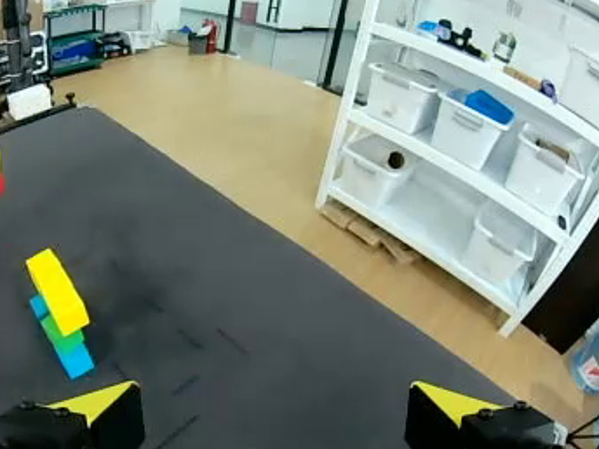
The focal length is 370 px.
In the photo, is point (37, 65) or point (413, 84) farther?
point (37, 65)

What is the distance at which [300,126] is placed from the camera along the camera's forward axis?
104.56 inches

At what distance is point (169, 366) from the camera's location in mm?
347

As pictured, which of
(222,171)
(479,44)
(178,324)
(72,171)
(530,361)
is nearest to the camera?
(178,324)

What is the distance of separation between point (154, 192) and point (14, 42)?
1.887 metres

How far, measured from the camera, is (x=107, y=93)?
8.763 feet

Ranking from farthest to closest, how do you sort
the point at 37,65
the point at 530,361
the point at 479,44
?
the point at 37,65, the point at 479,44, the point at 530,361

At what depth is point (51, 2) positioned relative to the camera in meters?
2.520

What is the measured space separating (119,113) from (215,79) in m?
1.118

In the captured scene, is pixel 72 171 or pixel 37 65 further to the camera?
pixel 37 65

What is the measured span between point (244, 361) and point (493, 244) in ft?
4.310

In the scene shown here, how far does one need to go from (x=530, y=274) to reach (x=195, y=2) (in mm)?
4491

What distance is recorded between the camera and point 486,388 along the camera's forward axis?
0.388 m

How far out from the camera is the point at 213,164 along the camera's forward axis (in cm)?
204.4

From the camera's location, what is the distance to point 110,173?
0.595 m

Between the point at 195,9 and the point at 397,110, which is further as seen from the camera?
the point at 195,9

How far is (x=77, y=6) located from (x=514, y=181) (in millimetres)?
3974

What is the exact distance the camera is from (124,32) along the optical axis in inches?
132.83

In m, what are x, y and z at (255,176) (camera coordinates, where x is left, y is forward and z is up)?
(0.243, 2.020, 0.267)

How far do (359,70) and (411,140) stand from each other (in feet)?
1.221

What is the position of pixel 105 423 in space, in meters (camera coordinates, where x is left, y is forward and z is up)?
(0.051, 0.076, -0.051)

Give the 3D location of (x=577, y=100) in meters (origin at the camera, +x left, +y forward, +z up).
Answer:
(-0.938, 0.937, 0.450)

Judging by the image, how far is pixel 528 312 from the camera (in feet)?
4.735
